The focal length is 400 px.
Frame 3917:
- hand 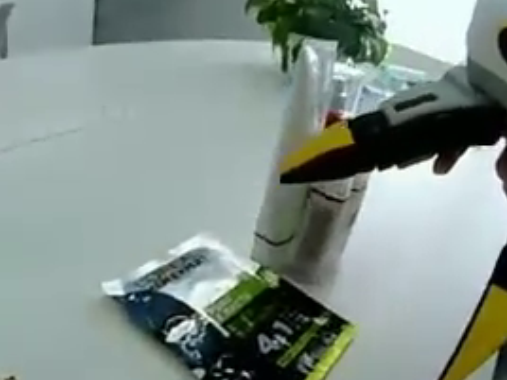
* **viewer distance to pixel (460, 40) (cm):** 207.1
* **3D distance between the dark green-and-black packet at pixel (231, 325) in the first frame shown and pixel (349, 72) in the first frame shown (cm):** 21.5
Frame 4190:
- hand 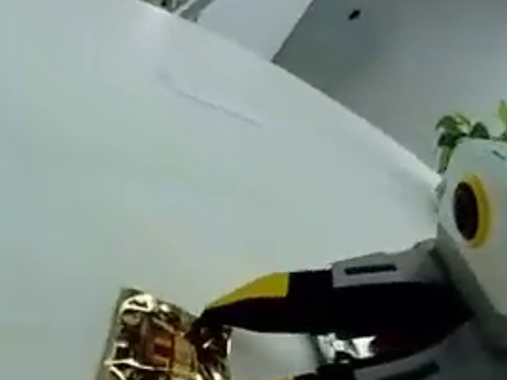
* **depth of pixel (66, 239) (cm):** 19.2
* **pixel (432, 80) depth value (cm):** 272.1
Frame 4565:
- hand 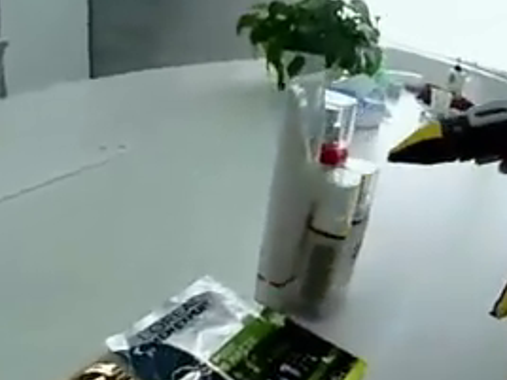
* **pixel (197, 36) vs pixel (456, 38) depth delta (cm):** 91.9
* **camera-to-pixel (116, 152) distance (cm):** 60.2
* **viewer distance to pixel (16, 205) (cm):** 43.0
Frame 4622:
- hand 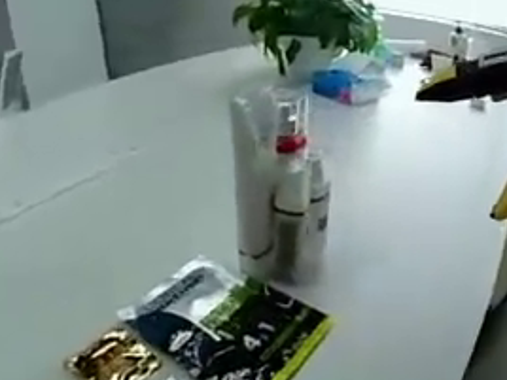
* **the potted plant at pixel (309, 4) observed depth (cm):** 96.9
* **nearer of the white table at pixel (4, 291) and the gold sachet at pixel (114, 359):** gold sachet
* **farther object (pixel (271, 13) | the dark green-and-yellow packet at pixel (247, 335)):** pixel (271, 13)
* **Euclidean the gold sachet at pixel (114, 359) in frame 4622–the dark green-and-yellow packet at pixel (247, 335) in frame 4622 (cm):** 11.5
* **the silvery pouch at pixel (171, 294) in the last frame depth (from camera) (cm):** 36.9
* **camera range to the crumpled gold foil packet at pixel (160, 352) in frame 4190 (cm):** 16.7
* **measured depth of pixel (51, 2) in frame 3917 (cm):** 250.7
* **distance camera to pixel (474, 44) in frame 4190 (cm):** 249.8
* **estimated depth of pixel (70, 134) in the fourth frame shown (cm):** 79.4
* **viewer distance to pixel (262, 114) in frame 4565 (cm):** 86.9
